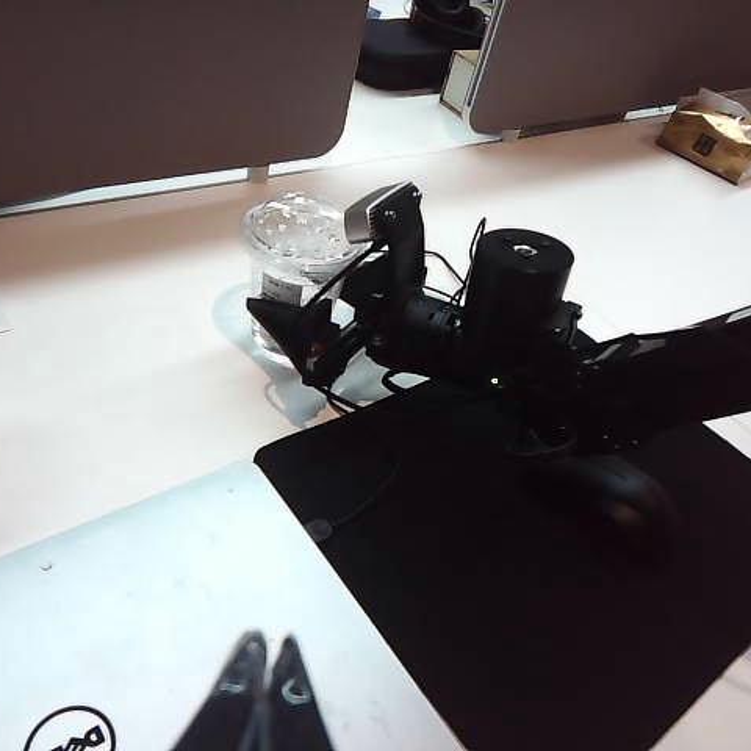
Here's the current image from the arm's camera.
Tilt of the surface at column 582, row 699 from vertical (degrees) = 89°
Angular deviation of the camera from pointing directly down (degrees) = 49°
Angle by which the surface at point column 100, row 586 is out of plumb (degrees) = 89°
